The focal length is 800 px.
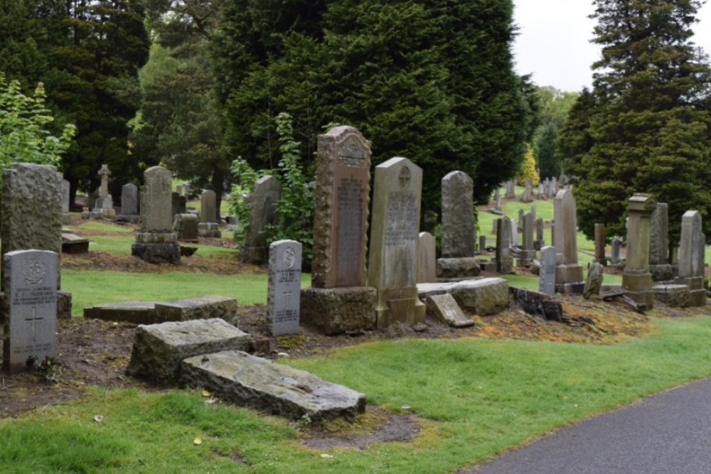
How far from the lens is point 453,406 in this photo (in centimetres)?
848

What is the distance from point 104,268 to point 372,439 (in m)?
12.8

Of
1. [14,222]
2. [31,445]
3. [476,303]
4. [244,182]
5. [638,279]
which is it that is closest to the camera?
[31,445]

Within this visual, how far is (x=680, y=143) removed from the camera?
3175 centimetres

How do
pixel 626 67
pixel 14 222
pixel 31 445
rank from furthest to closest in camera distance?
pixel 626 67 > pixel 14 222 > pixel 31 445

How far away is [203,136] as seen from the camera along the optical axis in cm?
3612

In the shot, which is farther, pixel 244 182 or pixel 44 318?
pixel 244 182

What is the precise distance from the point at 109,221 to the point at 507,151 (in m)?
16.0

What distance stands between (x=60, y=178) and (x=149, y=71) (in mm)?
37717

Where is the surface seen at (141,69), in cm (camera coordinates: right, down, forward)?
(-1275, -997, 4784)

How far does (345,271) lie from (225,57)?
1647cm

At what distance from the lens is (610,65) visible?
114ft

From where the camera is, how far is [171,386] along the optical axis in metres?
7.93

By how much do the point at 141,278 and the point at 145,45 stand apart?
27.8 meters

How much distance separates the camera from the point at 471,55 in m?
25.4

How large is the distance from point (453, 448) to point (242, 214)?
1553 centimetres

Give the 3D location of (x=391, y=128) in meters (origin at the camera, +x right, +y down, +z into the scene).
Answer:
(1.00, -3.01, 22.36)

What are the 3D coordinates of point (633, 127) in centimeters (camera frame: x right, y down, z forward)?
(1175, -462, 3384)

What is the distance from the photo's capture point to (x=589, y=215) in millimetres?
33594

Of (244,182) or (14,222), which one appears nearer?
(14,222)

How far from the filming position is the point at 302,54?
23.4 meters

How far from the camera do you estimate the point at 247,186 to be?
22.8 metres

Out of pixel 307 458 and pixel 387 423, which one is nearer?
pixel 307 458
